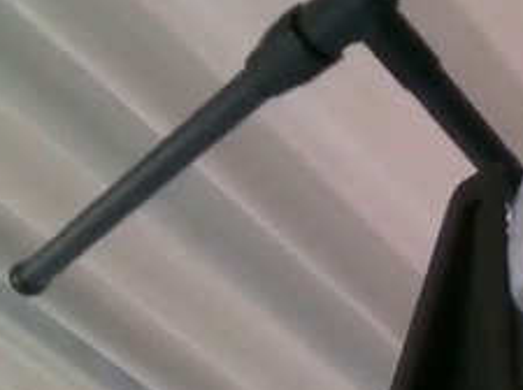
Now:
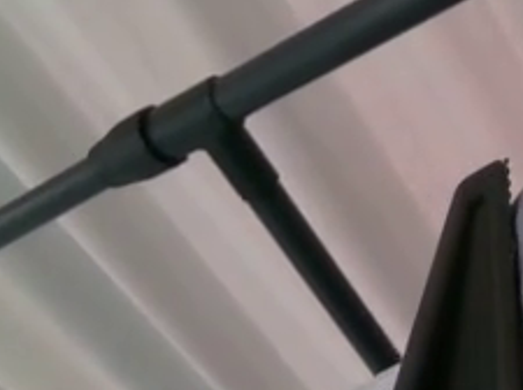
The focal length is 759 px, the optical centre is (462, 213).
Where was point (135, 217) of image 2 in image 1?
[265, 154]
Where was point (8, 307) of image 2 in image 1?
[164, 257]
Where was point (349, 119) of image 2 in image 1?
[460, 21]
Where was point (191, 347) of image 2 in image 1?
[337, 273]
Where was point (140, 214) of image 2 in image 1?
[269, 151]
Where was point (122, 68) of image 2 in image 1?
[229, 7]
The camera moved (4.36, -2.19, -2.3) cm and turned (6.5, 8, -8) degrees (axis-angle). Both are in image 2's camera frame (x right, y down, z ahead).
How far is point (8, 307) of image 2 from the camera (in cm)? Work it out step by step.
In image 1: (164, 257)
Lens distortion: too large to triangulate
Estimated depth ≈ 137.0 cm
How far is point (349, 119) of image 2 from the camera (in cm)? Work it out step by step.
In image 1: (460, 21)
Lens distortion: small
Without the rotation = (460, 21) rotated by (-6.5, -8, 8) degrees = (375, 103)
Disparity in x = 375 - 349 = 26 px
Pixels from centre = 375 - 462 = -87 px
Depth = (focal length · move right - pixels from centre · move ahead) / disparity = (759 · 4.36 - (-87) · (-2.3)) / 26 = (3309.24 - 200.1) / 26 = 3109.14 / 26 = 119.6 cm
